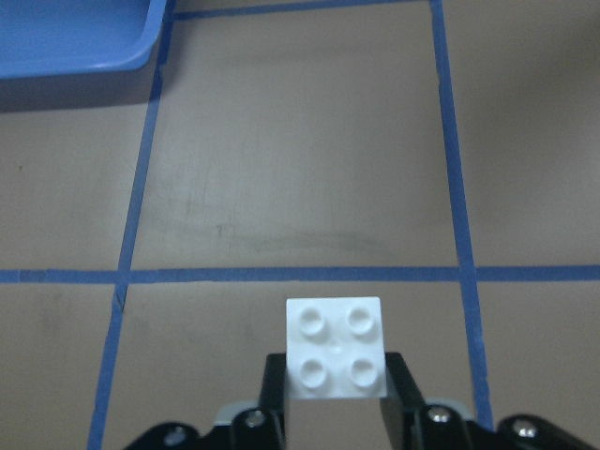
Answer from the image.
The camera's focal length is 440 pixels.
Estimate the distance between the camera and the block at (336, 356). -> approx. 5.6 inches
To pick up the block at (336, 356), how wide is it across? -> approx. 1.2 inches
